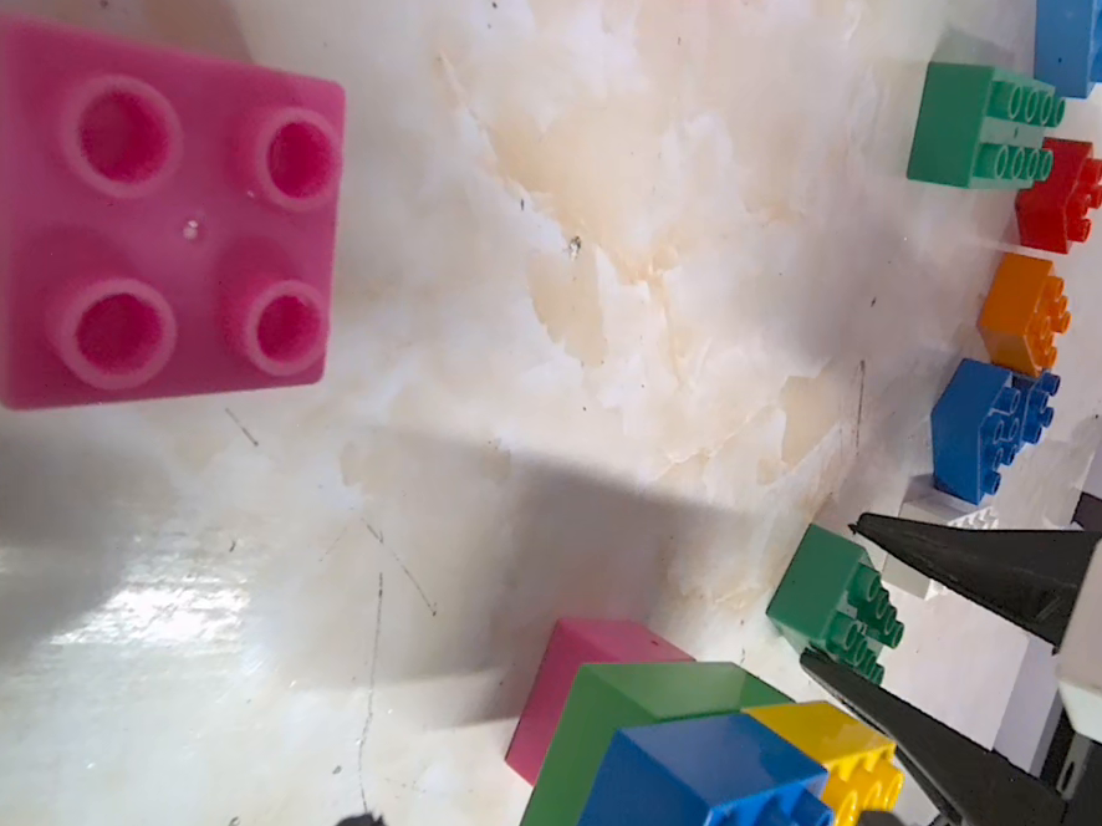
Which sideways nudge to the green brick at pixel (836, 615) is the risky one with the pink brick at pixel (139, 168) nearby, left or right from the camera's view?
left
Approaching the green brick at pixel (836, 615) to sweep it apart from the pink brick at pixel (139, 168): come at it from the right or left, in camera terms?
left
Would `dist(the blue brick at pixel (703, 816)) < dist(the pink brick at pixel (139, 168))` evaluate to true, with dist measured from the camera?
no
